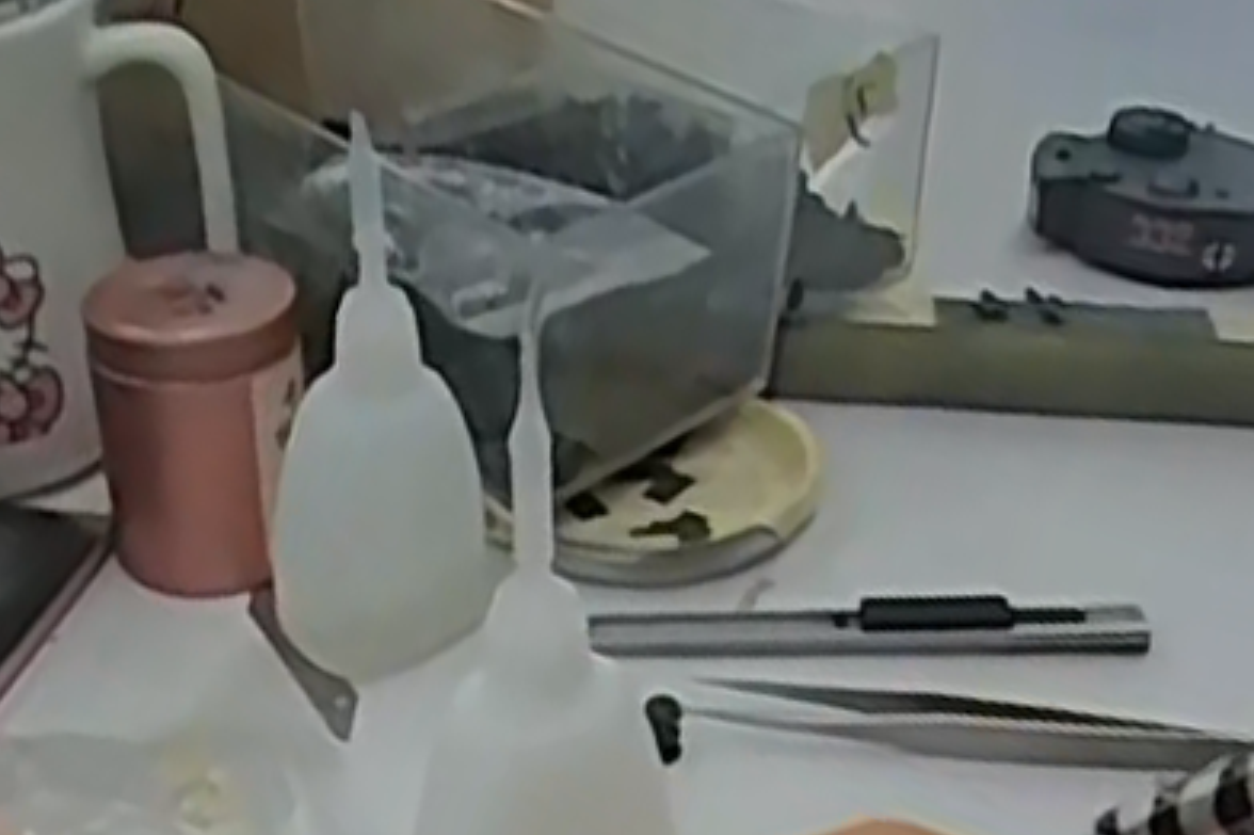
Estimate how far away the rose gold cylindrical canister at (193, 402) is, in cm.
44.8
